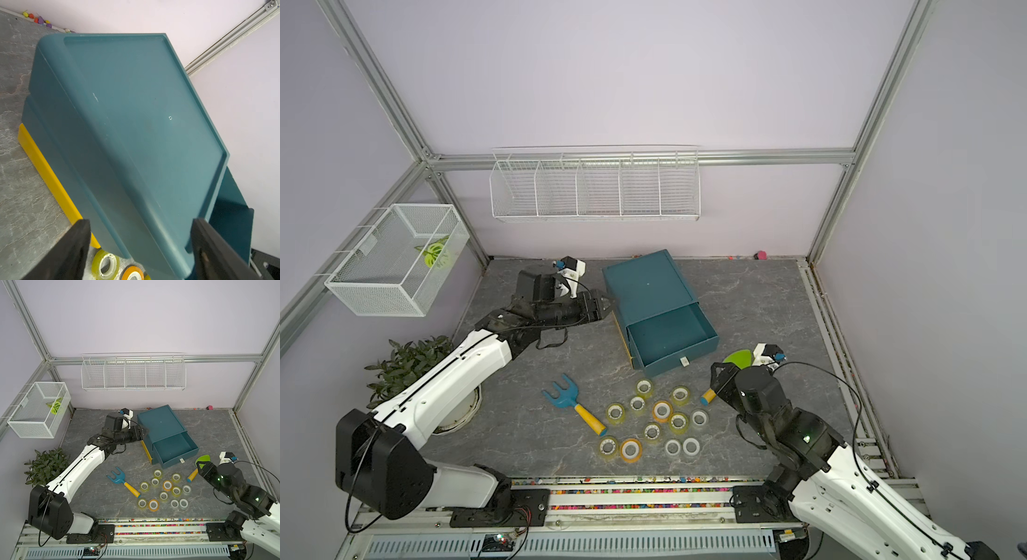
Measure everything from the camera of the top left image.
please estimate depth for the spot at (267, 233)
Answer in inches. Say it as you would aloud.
twenty-five inches
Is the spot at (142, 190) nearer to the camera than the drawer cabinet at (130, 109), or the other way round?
the spot at (142, 190)
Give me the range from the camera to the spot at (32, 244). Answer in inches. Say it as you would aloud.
ten inches
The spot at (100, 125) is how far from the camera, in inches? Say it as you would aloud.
five inches
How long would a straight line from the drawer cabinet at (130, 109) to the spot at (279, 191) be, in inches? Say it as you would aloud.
twenty-eight inches
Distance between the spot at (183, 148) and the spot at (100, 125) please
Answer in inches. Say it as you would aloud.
four inches
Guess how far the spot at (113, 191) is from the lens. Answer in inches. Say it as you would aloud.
five inches
